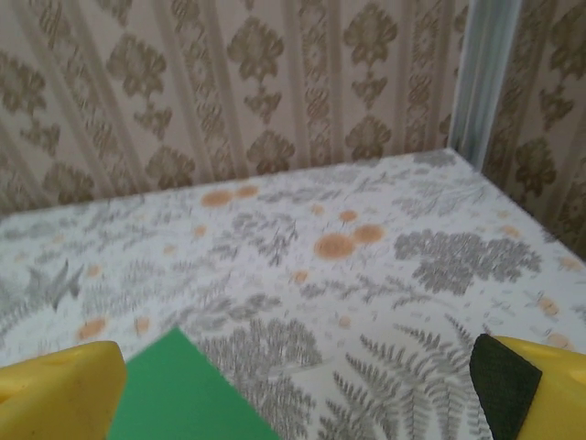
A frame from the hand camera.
estimated depth of the paper @ (179, 394):
26 centimeters
distance camera to the point at (375, 115):
49 centimeters
the paper @ (179, 394) / the point at (410, 165) distance:
39 centimeters
depth at the point at (466, 342):
27 centimeters
